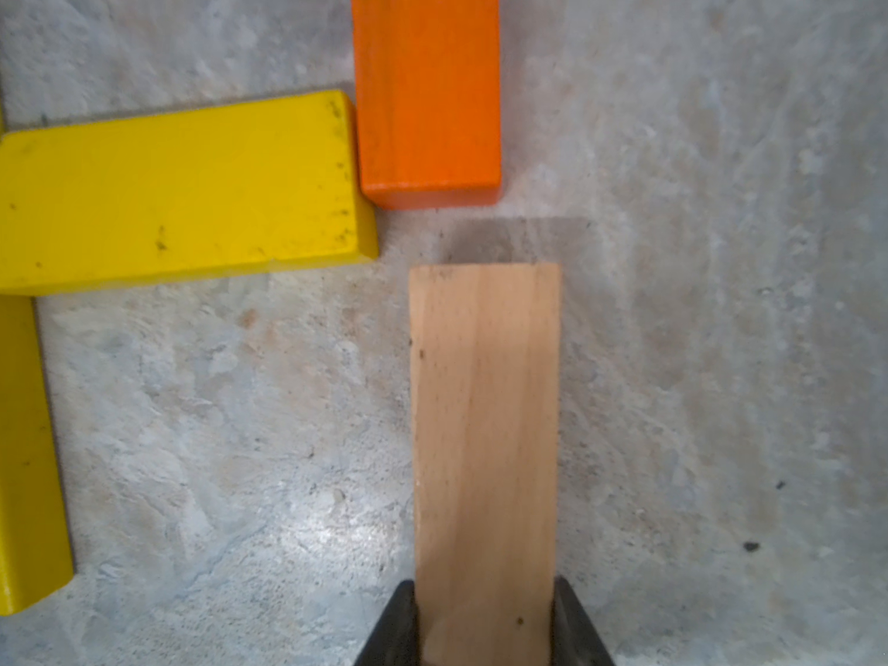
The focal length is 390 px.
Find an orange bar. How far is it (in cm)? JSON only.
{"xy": [425, 45], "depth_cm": 7.6}
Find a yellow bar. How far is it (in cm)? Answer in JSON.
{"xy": [218, 191], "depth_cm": 8.3}
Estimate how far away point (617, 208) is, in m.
0.093
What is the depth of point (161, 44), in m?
0.096
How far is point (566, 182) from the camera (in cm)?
9.3
